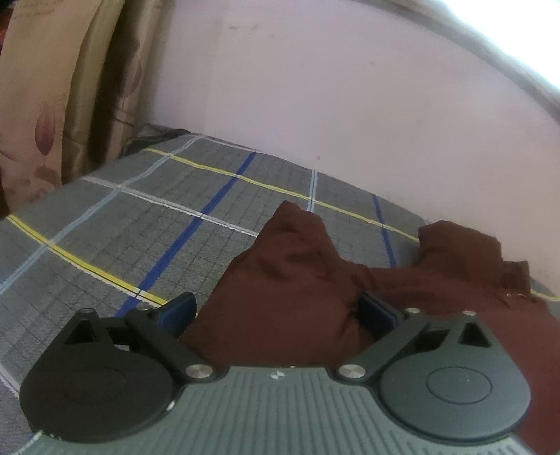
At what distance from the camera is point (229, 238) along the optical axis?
22.2 cm

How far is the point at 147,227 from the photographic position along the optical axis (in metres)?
0.205

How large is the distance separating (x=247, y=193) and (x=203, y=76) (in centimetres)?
26.8

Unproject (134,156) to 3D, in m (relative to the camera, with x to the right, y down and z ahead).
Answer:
(-0.200, -0.111, 0.310)

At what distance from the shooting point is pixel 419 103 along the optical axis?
13.10 inches

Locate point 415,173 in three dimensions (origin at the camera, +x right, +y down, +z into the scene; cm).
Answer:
(23.0, -10.7, 39.0)

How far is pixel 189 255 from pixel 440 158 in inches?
16.05

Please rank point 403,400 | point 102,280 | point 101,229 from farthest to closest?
1. point 101,229
2. point 102,280
3. point 403,400

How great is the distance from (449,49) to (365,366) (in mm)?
467

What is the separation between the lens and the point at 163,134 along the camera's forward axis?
1.348ft

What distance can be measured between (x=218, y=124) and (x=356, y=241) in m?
0.317

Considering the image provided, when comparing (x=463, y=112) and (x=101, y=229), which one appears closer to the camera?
(x=101, y=229)

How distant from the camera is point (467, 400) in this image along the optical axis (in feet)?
0.133

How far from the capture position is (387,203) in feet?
1.364

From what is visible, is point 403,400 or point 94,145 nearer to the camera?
point 403,400

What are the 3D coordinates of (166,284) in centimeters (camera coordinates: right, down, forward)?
(-7.6, 3.2, 16.3)

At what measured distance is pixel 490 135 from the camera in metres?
0.316

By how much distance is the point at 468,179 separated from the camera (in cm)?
36.5

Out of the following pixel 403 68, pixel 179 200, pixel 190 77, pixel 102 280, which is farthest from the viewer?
pixel 190 77

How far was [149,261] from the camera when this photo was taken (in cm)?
17.5

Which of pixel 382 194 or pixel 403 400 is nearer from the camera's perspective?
pixel 403 400

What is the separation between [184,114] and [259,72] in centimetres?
16.2

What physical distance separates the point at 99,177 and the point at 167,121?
250 mm
